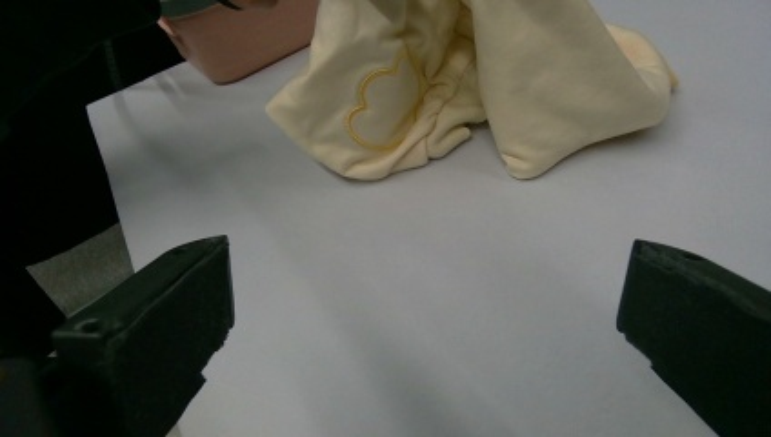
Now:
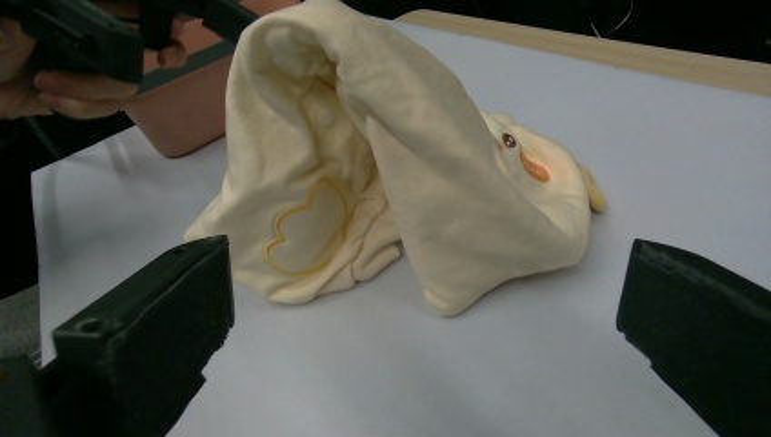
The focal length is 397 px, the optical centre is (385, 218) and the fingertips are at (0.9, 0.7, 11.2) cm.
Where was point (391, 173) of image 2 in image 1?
[488, 18]
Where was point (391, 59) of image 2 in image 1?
out of view
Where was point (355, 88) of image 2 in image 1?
out of view
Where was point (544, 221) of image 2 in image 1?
[633, 71]
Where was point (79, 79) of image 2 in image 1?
out of view
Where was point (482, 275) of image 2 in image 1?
[565, 135]
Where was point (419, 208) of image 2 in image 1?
[510, 57]
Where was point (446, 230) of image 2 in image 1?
[535, 81]
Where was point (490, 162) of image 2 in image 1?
[587, 3]
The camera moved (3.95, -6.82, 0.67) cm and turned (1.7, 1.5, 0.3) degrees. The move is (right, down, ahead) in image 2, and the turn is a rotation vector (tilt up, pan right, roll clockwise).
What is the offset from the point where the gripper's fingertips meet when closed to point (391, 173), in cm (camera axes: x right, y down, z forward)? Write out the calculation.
Match in image 1: (488, 18)
Lens distortion: small
Without the rotation = (488, 18) rotated by (-1.7, -1.5, -0.3) degrees = (475, 33)
Disparity in y = 33 - 173 = -140 px
Pixels from centre = 33 - 218 = -185 px
Depth = (focal length · move down - pixels from centre · move ahead) / disparity = (397 · (-6.82) - (-185) · 0.67) / (-140) = (-2707.54 - (-123.95)) / (-140) = -2583.59 / (-140) = 18.5 cm
Right of the camera = (x - centre x) · depth / focal length = (391 - 385) · 18.5 / 397 = 0.3 cm
Down from the camera = (y - centre y) · depth / focal length = (173 - 218) · 18.5 / 397 = -2.1 cm
Offset = (right, down, depth) - fingertips = (0.3, -2.1, 18.5) - (0.9, 0.7, 11.2) = (-0.6, -2.8, 7.3) cm
Between the fingers? no
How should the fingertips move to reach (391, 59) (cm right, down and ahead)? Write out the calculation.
Match in image 1: out of view, so can't triangulate
Depth by eye ≈ 16.0 cm
Right of the camera = (x - centre x) · depth / focal length = (391 - 385) · 16.0 / 397 = 0.2 cm
Down from the camera = (y - centre y) · depth / focal length = (59 - 218) · 16.0 / 397 = -6.4 cm
Offset = (right, down, depth) - fingertips = (0.2, -6.4, 16.0) - (0.9, 0.7, 11.2) = (-0.7, -7.1, 4.8) cm
Between the fingers? no
